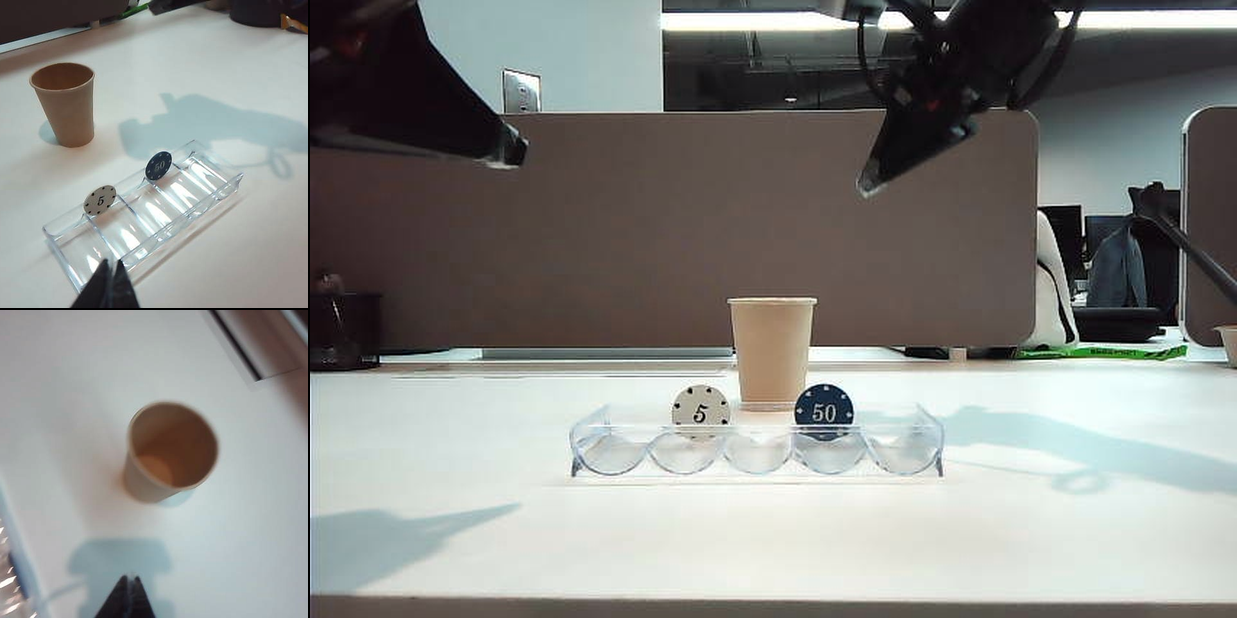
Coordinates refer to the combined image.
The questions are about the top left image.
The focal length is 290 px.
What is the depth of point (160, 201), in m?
0.32
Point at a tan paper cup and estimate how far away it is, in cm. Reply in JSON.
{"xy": [64, 103], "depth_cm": 33.9}
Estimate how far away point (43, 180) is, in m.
0.35
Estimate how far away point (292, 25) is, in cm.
68.1
